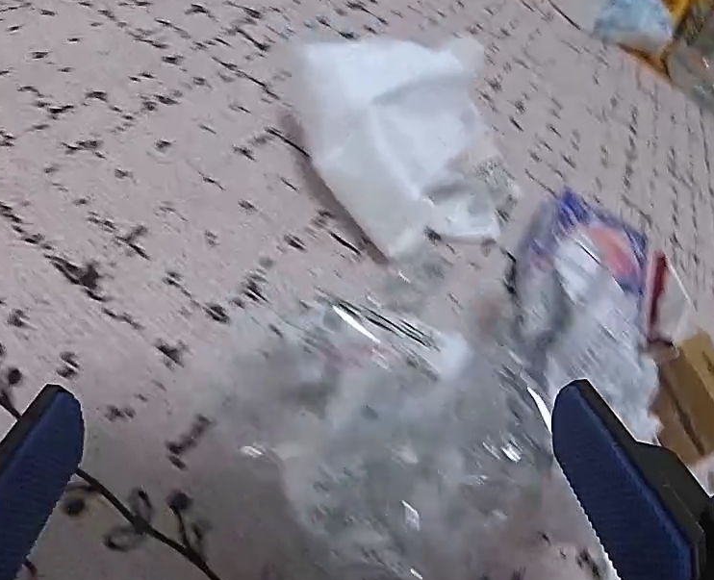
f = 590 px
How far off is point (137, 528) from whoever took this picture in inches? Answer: 5.1 in
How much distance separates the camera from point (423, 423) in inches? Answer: 5.2 in
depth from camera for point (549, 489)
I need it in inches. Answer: 7.2 in
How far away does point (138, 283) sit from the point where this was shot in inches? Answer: 6.7 in
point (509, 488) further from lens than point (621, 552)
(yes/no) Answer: yes
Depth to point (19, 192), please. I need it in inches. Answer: 6.7 in
